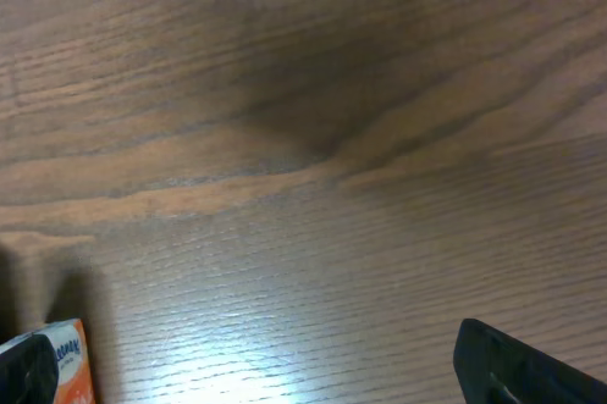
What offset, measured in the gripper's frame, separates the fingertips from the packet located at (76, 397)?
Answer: Left by 88 mm, down by 99 mm and forward by 75 mm
